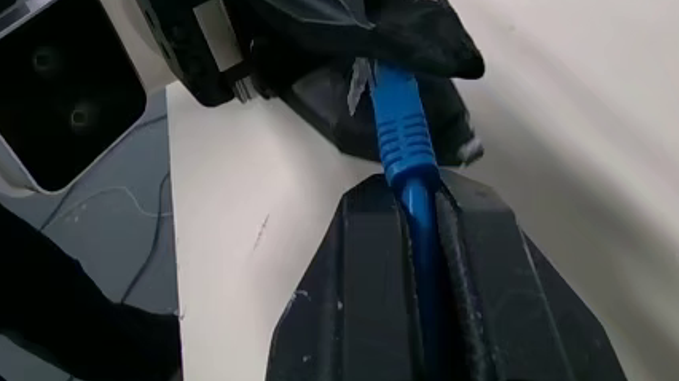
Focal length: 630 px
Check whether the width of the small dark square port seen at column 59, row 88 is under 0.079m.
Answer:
yes
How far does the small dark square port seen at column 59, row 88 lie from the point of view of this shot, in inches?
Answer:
6.2in
